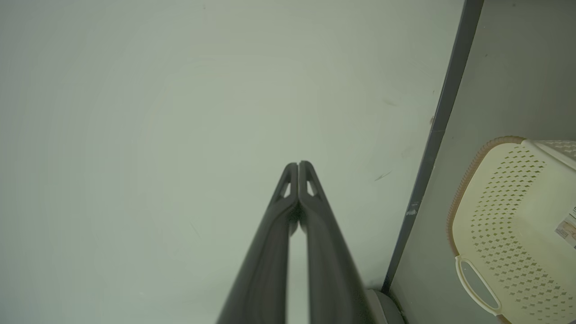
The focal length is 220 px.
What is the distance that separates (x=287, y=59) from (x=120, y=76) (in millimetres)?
356

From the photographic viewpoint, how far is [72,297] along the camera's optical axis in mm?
889

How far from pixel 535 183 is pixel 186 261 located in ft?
3.34

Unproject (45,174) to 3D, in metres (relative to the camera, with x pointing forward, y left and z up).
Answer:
(0.546, 0.638, -0.036)

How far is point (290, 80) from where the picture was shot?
507mm

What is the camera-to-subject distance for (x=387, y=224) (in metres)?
0.87

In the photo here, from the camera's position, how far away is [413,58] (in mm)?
503

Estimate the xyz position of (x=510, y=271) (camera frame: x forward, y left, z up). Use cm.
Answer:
(40.0, -42.1, -21.0)

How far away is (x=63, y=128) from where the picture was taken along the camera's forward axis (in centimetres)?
49.0

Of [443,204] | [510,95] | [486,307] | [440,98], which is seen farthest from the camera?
[443,204]

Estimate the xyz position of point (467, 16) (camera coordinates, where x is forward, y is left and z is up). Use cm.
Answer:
(45.8, -38.3, 31.1)

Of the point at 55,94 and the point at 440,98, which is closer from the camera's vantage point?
the point at 55,94

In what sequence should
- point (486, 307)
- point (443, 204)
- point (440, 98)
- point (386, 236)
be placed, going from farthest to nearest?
point (386, 236), point (443, 204), point (440, 98), point (486, 307)

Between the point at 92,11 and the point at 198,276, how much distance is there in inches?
36.64

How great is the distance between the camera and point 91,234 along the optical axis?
27.03 inches

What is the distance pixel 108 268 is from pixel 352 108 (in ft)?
3.37

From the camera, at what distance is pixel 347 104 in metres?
0.56

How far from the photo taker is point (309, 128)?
0.58 meters

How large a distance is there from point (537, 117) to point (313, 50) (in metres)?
0.44

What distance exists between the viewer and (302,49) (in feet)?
1.54

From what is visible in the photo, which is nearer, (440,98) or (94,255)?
(440,98)

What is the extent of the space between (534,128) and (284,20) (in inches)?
20.16

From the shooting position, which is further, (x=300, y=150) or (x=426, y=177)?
(x=426, y=177)
